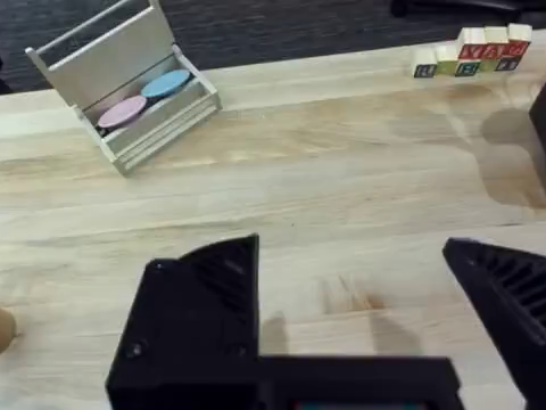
Query: is pixel (26, 318) more distant from the lens than the grey tray organiser @ (122, 97)
Reply YES or NO.
Result: NO
Query: Do you think pixel (418, 182) or pixel (276, 42) is closer to the camera?
Result: Pixel (418, 182)
Query: farther from camera: pixel (220, 157) or pixel (43, 40)?
Result: Pixel (43, 40)
Query: Pixel (498, 213) — depth? I need it in inches.
Result: 21.6 inches
Query: Depth reading at pixel (94, 64)? I need it in inches.
Result: 22.8 inches
Query: distance pixel (94, 64) and the grey tray organiser @ (122, 97)
I need it in inches.
Result: 2.8 inches
